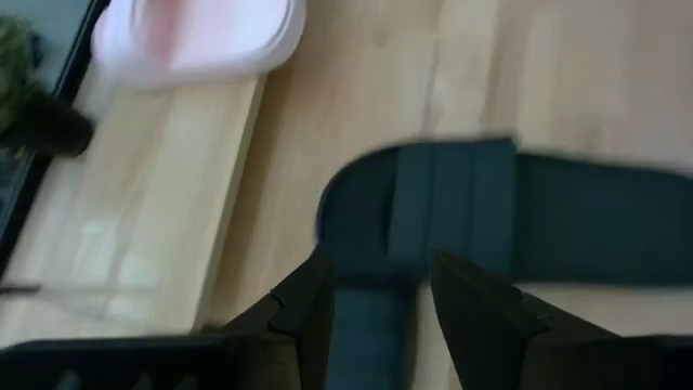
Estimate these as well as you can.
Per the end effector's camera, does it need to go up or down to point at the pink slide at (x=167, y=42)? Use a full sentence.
For the fingers to point right at the pink slide at (x=167, y=42), the wrist-cam view says move up.
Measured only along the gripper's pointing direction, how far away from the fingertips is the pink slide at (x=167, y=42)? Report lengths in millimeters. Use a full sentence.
Only counting the approach direction, the pink slide at (x=167, y=42) is forward of the fingertip plane by 258 mm.
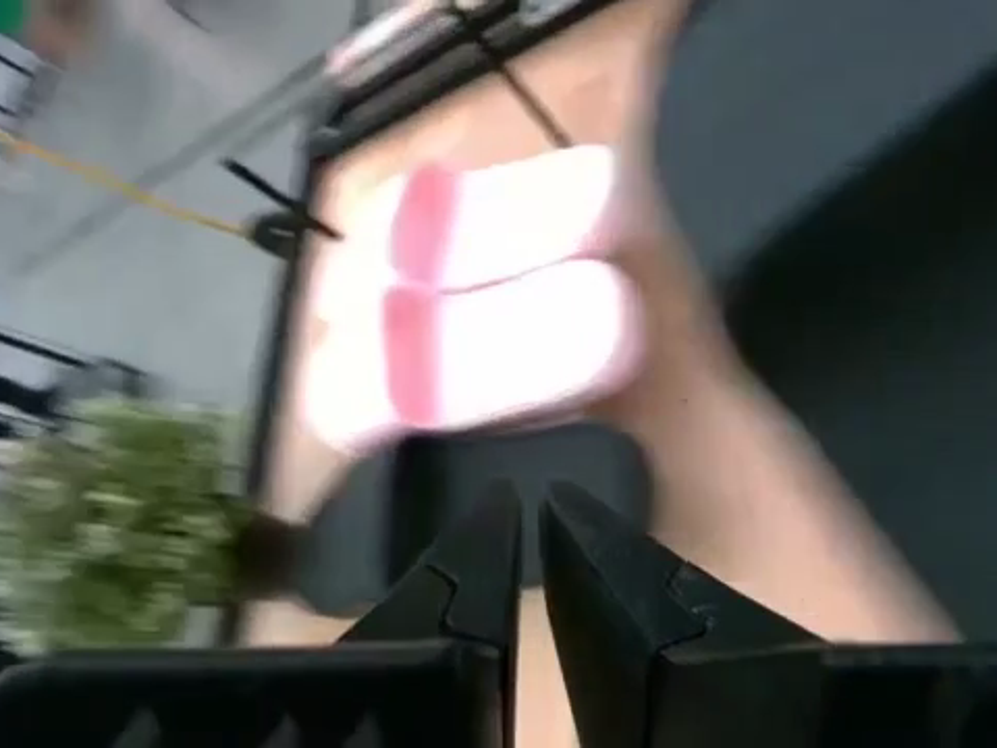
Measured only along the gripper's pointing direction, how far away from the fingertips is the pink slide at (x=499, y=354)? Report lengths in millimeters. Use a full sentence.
Only counting the approach direction, the pink slide at (x=499, y=354) is forward of the fingertip plane by 269 mm.
